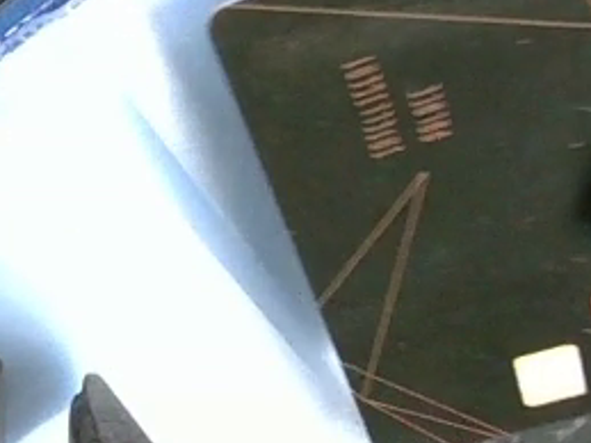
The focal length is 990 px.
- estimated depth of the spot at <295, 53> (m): 0.122
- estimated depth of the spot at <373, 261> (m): 0.141
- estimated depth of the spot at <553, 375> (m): 0.157
